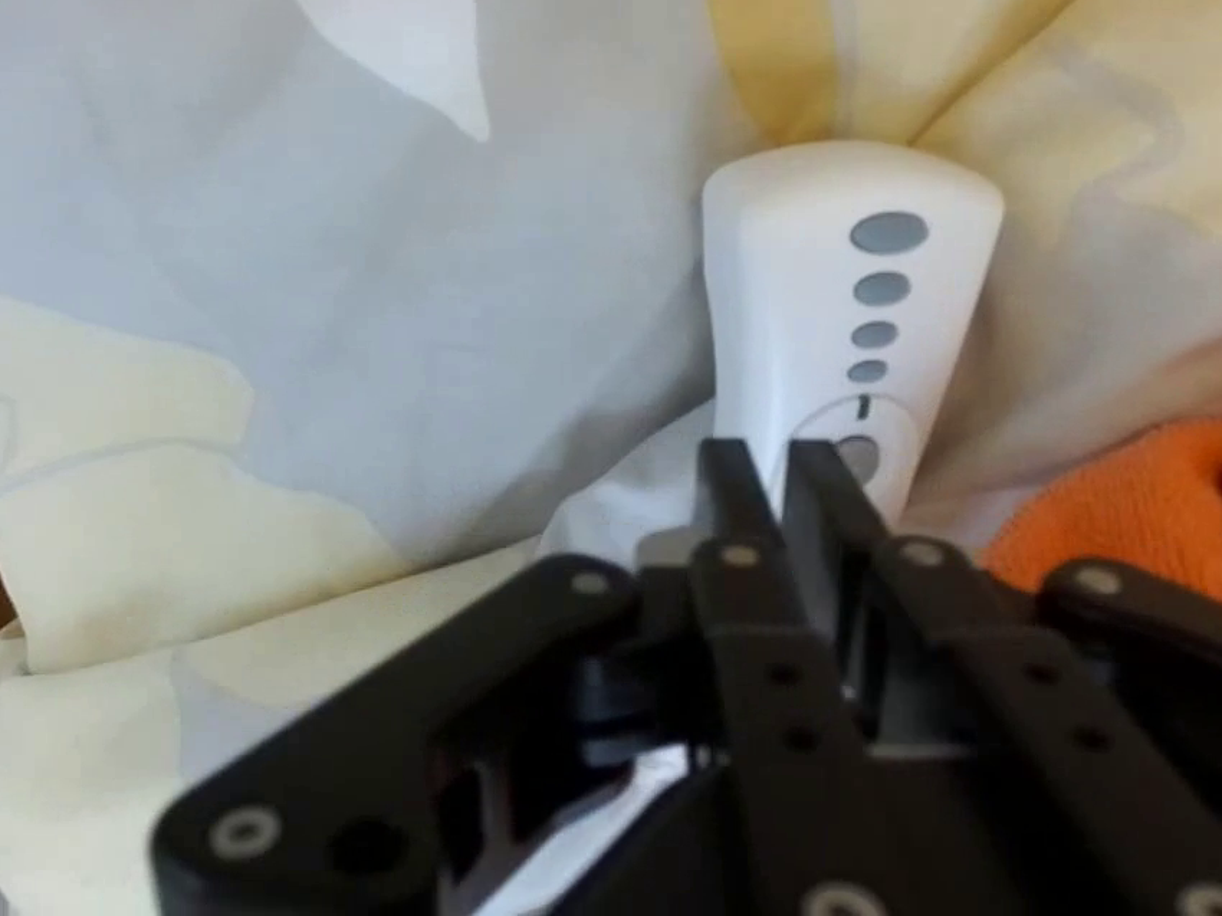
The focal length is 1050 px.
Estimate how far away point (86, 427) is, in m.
0.293
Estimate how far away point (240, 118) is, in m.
0.242
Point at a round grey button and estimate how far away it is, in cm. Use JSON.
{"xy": [892, 230], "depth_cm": 19.7}
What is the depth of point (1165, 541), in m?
0.195
